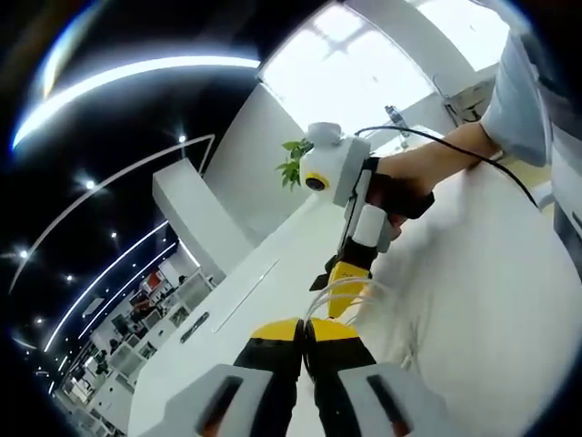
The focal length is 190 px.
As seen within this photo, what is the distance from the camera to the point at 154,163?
93.53 inches

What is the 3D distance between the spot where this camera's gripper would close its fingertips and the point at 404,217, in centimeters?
15.1

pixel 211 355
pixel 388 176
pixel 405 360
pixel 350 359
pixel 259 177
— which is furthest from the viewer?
pixel 259 177

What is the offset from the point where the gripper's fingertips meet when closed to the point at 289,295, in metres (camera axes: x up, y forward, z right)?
(-0.065, 0.201, -0.017)

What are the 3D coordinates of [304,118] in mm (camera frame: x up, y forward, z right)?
(1472, 2251, 48)

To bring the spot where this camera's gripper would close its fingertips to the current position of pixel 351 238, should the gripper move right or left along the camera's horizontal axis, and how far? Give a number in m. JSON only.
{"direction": "right", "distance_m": 0.051}

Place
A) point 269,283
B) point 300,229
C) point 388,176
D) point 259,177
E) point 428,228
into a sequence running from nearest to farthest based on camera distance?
point 388,176 < point 428,228 < point 269,283 < point 300,229 < point 259,177

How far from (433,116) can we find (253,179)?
286.9 centimetres

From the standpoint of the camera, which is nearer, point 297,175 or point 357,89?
point 297,175

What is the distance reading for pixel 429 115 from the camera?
154.7 cm

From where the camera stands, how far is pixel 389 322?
0.148 meters

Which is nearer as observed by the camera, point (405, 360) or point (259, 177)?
point (405, 360)

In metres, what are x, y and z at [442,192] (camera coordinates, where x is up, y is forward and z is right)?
(0.061, 0.247, 0.232)

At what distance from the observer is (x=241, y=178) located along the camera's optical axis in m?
3.244

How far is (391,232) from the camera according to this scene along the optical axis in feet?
0.674

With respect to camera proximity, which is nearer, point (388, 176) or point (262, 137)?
point (388, 176)

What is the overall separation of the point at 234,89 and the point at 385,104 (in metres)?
2.118

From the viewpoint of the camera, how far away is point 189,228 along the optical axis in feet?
7.682

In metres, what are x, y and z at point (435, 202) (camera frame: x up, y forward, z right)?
(0.043, 0.245, 0.210)

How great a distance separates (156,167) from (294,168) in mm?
3006

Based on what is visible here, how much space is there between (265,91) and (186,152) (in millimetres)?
1761

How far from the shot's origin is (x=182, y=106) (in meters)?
1.832

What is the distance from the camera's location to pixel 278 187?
2968mm

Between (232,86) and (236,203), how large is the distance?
7.198 feet

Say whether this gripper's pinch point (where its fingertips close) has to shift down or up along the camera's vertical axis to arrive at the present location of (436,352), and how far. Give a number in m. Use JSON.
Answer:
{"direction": "down", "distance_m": 0.037}

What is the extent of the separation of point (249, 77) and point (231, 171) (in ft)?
5.679

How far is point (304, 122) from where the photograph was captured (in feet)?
7.485
